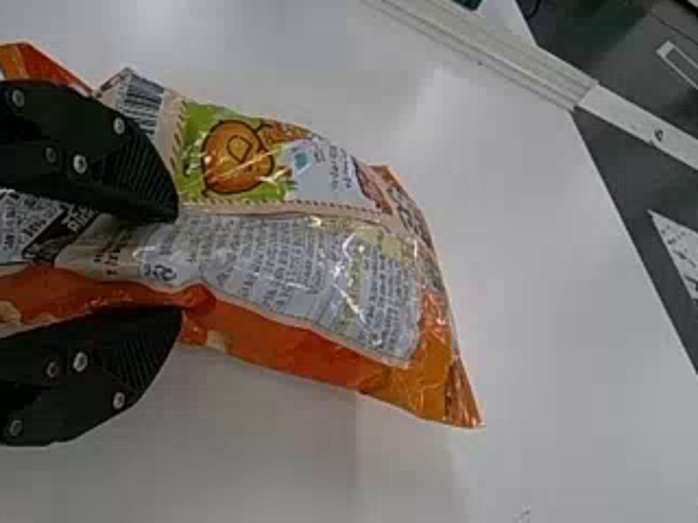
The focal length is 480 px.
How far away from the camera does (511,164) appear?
0.46 metres

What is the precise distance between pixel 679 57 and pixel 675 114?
7.372 feet

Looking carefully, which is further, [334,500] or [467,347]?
[467,347]

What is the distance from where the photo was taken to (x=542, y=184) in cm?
46.2

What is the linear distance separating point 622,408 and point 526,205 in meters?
0.18

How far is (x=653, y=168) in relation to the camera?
9.794 feet

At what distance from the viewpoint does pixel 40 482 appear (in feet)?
0.53

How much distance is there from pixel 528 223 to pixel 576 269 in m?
0.05

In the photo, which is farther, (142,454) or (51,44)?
(51,44)

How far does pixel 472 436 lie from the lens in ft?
0.83

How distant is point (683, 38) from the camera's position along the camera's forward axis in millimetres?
6571

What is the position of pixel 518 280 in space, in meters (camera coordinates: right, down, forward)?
(0.124, 0.014, 0.354)

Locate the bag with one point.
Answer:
[295, 271]

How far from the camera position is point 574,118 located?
2877 mm

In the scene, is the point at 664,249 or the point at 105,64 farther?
the point at 664,249

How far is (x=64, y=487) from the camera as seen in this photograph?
0.16 meters

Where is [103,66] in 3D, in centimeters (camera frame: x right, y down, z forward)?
(-15.5, -12.3, 29.0)

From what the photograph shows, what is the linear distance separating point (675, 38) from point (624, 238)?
7526 mm
